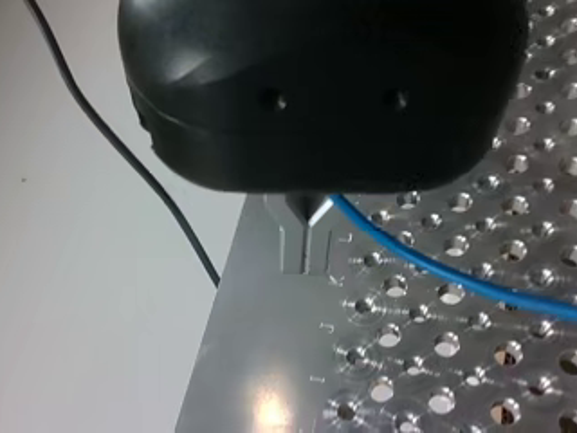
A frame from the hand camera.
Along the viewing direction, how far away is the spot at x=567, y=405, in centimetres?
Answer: 17.9 centimetres.
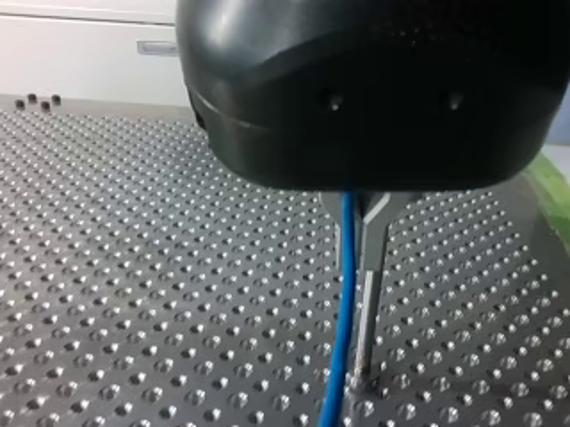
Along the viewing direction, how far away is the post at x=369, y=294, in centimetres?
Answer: 24.5 centimetres.
